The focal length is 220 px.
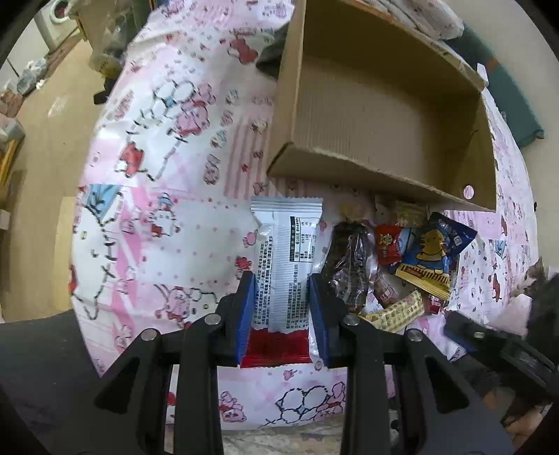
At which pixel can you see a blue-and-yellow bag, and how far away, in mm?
[432, 258], 196 mm

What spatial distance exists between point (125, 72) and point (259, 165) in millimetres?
288

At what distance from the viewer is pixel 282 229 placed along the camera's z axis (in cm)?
12.2

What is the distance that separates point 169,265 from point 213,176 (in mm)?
90

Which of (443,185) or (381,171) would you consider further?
(443,185)

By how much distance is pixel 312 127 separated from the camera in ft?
0.707

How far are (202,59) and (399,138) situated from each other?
0.945ft

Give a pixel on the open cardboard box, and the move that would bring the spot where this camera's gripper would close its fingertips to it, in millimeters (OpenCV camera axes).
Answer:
[377, 115], offset (124, -175, 102)

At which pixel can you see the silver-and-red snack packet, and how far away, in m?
(285,265), 0.117 m

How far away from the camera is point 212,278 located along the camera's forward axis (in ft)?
0.577

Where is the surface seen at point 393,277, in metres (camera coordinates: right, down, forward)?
(0.130, 0.060, 0.219)

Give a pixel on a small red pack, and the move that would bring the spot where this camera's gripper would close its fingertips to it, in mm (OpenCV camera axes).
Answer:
(387,241), offset (108, -17, 70)

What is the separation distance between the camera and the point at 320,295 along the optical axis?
0.095 meters

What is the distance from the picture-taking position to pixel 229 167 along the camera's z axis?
19.6cm

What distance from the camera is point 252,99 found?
221mm

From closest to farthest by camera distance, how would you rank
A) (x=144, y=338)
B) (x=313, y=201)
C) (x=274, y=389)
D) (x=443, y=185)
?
(x=144, y=338), (x=313, y=201), (x=274, y=389), (x=443, y=185)

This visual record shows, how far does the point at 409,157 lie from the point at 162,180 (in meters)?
0.297

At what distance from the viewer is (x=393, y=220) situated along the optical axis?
0.213 metres

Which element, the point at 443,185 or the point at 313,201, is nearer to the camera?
the point at 313,201

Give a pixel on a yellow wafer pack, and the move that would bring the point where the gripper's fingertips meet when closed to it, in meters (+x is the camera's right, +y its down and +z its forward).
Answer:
(397, 312), offset (0.118, 0.053, 0.050)

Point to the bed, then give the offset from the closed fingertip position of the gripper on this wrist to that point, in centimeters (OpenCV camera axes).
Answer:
[168,224], offset (-10.0, -3.5, 4.2)

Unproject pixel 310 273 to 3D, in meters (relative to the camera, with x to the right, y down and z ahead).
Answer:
(0.017, 0.027, 0.118)

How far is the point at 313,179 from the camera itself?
204 mm
